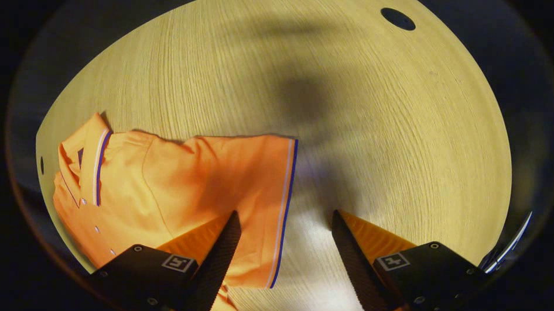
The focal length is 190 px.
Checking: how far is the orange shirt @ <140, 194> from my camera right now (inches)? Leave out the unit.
5.3

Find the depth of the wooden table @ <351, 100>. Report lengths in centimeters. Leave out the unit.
12.6

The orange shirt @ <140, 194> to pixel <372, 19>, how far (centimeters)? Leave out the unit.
30.2

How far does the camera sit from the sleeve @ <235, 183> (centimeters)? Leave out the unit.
13.3

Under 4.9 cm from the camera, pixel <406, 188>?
No

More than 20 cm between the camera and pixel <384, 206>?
No

